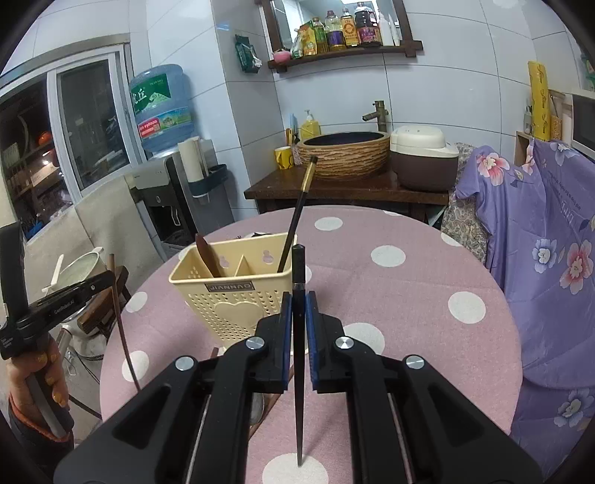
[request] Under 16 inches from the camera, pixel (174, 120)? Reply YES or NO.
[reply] NO.
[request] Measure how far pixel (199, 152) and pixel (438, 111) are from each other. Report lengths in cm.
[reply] 107.3 centimetres.
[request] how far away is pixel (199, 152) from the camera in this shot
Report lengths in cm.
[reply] 76.5 centimetres.
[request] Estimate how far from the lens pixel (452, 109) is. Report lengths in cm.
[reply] 76.1 centimetres.
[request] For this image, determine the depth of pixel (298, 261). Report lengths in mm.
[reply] 118 millimetres.
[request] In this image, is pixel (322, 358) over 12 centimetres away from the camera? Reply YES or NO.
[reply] NO.
